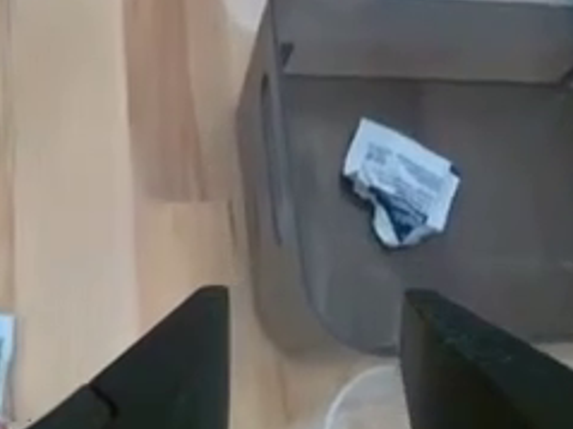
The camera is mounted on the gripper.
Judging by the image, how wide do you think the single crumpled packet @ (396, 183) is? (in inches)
1.8 in
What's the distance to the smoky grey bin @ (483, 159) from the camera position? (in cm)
33.9 cm
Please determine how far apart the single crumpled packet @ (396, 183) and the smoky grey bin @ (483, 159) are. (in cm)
5.3 cm
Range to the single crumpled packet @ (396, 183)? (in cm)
31.0 cm
